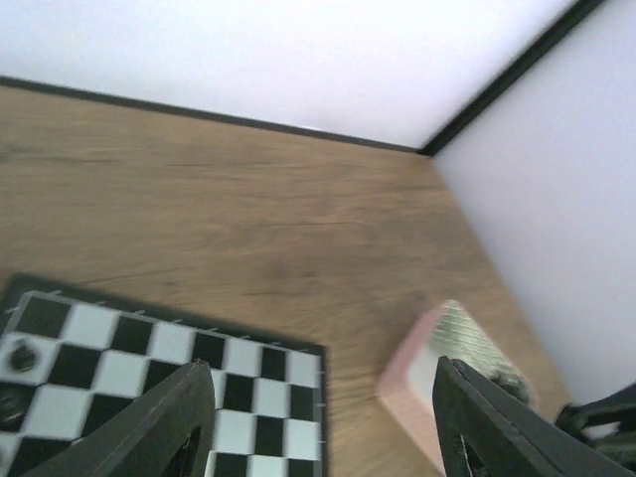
In camera coordinates, the board located at (150, 359) has a depth of 0.313m.
As far as I can tell, the spot at pixel (400, 207) is 0.674m from the camera.
In camera coordinates, the spot at pixel (43, 368) has a depth of 0.271m.
Comparing how far the spot at pixel (581, 54) and the spot at pixel (29, 168) are from the camera, the farther is the spot at pixel (581, 54).
From the lens, the spot at pixel (283, 145) is about 0.590m away.
The depth of the spot at pixel (453, 47) is 0.647m.
